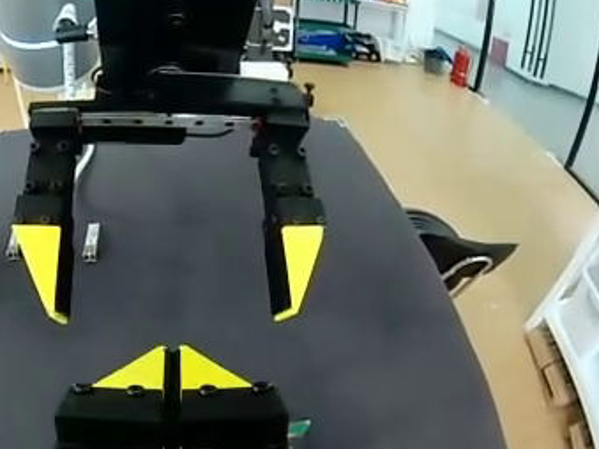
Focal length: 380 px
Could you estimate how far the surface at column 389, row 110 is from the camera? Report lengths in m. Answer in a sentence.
The z-distance from the camera to the surface at column 389, row 110 is 2.856 m.
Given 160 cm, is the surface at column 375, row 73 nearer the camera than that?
no
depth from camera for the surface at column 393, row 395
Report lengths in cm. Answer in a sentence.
Measured from the camera, the surface at column 393, row 395 is 28.3 cm away.
